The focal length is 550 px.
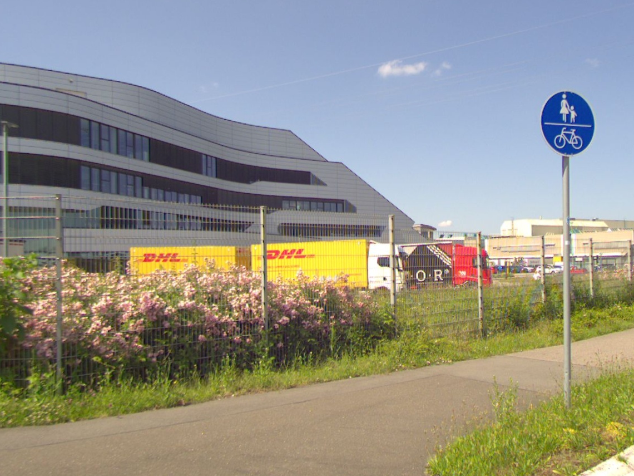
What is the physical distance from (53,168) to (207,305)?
51832 millimetres

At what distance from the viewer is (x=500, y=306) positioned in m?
11.6

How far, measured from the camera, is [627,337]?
10.0 meters

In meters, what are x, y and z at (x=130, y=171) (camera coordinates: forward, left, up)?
(61.26, 19.95, 6.82)

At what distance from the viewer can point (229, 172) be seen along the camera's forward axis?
78913mm

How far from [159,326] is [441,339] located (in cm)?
419

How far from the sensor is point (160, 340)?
21.5 ft

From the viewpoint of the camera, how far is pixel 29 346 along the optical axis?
593cm

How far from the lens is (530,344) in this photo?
9618mm

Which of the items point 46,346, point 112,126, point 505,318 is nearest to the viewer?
point 46,346

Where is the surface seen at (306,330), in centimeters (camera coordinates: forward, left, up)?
(772, 14, -124)

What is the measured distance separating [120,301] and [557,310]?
980cm

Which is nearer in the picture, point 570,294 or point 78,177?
point 570,294

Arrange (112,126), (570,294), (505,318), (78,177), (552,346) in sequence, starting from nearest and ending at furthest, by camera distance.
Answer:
(552,346) < (505,318) < (570,294) < (78,177) < (112,126)

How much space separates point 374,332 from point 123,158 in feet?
185

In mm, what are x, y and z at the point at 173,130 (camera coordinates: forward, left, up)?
(67681, 17070, 12318)

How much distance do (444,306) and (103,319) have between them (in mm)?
7147

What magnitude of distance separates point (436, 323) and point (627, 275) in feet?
28.1

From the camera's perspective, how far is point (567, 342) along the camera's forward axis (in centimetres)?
991

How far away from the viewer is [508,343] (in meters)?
9.31

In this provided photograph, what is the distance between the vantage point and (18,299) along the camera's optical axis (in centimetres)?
630

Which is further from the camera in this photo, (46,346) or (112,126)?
(112,126)

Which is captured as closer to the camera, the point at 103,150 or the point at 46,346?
the point at 46,346
